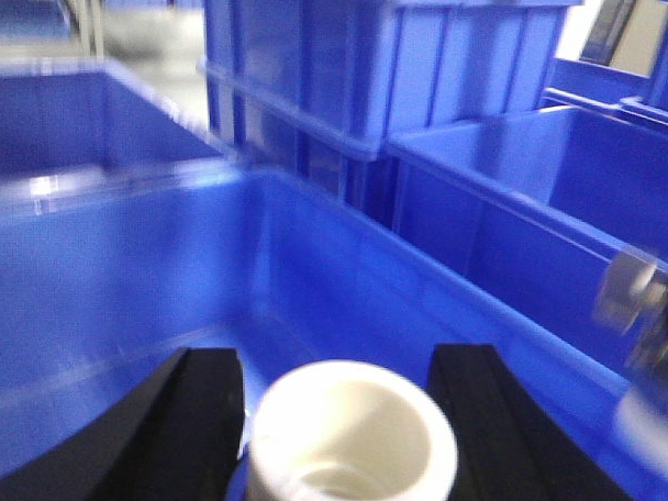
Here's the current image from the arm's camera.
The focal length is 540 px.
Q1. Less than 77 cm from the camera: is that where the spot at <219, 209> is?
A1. Yes.

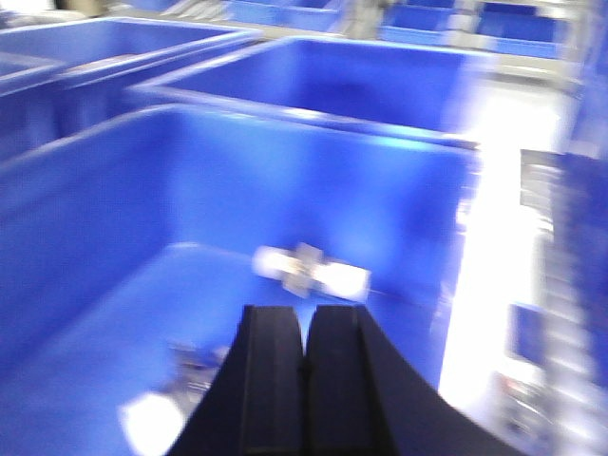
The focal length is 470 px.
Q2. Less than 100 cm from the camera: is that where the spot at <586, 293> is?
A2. Yes.

